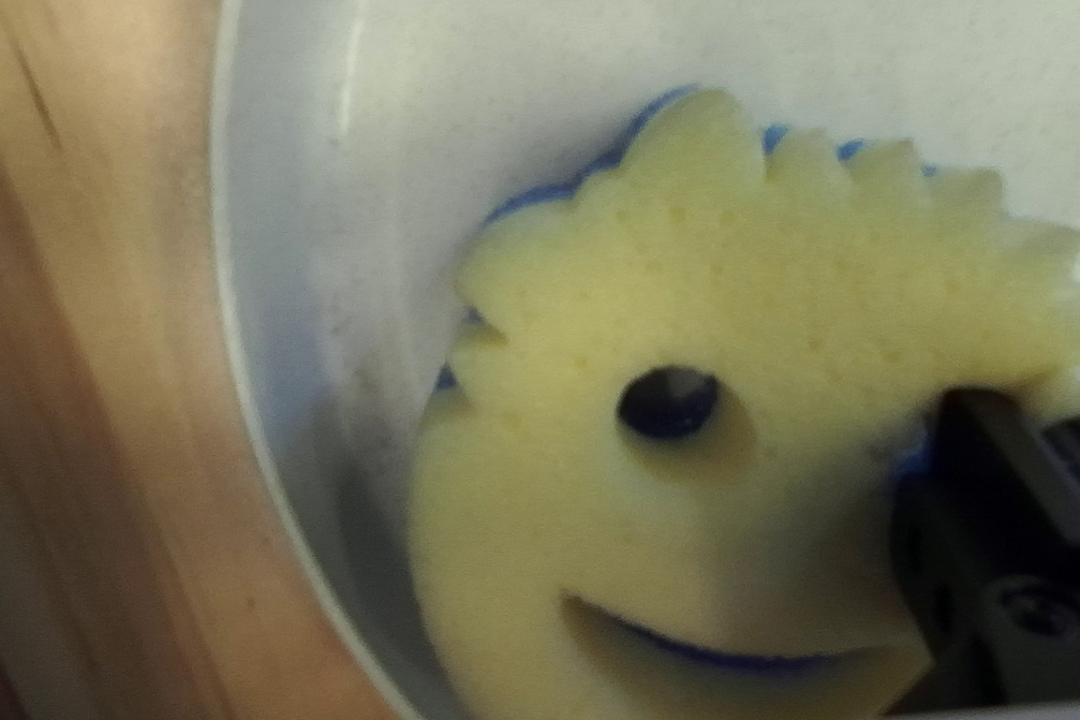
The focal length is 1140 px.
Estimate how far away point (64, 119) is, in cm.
16.9
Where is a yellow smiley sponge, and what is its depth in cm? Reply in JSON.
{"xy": [738, 304], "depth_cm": 14.2}
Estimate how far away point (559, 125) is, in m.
0.171
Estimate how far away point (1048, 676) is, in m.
0.102
